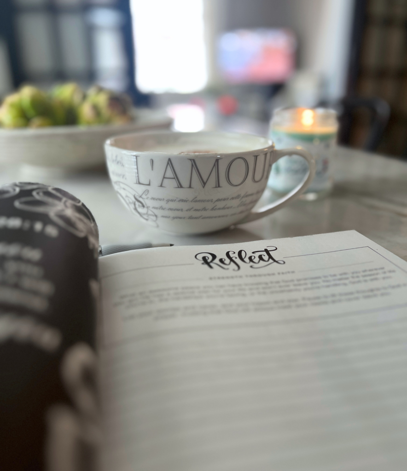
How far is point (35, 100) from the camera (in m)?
0.566
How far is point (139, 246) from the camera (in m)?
0.309
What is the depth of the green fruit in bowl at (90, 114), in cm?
58.5
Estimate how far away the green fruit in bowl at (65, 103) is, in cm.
62.0
